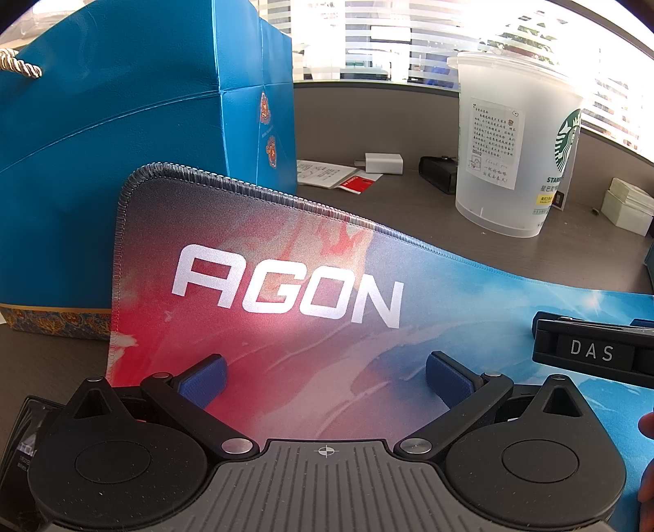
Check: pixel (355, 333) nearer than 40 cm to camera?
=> Yep.
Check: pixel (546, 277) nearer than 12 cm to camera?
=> Nope.
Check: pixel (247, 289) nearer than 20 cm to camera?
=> Yep.
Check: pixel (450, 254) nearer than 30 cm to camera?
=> Yep.
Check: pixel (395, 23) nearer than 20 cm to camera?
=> Nope.
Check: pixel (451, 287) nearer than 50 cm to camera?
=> Yep.
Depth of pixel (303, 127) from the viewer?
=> 42.8 cm.
